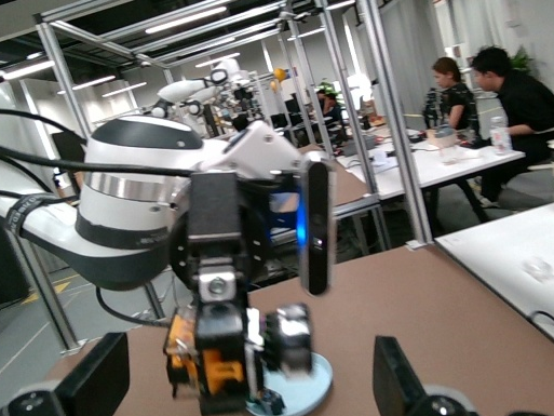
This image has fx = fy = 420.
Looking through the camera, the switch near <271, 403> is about 785 mm away.
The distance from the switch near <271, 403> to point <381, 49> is 992 mm.
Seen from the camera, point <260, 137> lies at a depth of 356 mm.
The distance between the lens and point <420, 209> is 1339 mm.
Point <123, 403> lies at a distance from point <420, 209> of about 995 mm.
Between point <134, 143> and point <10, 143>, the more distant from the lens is point <10, 143>.
